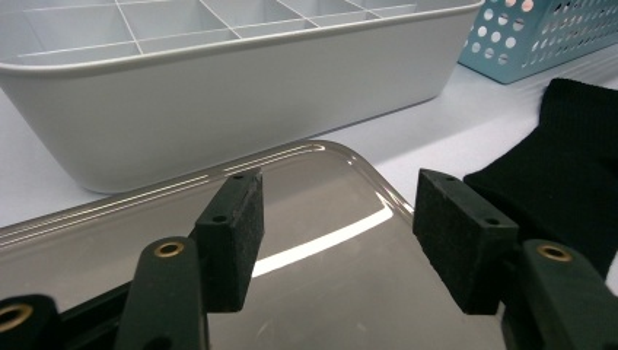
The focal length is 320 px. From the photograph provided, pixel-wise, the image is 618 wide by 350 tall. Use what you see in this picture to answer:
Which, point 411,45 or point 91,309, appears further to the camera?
point 411,45

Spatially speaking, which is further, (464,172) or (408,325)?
(464,172)

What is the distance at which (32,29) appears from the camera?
223 millimetres

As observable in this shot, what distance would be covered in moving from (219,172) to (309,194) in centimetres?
5.7

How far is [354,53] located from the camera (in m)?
0.19

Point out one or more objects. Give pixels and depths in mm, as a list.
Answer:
- sock [569, 168]: 211 mm
- grey divided tray [219, 102]: 168 mm

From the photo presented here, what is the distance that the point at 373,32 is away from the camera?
0.616 feet

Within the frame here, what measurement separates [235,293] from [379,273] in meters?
0.10

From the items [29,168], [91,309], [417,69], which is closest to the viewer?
[91,309]

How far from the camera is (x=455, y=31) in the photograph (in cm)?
22.8

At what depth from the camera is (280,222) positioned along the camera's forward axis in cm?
17.2

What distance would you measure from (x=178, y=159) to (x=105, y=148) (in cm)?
3.6

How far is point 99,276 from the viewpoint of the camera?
14.4cm

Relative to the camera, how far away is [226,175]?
0.635 feet

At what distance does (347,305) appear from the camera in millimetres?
142

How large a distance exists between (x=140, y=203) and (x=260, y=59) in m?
0.10

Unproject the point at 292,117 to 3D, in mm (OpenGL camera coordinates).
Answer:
(-11, 37, -202)

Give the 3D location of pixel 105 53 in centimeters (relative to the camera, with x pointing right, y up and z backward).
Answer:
(-12.3, 7.4, -19.0)
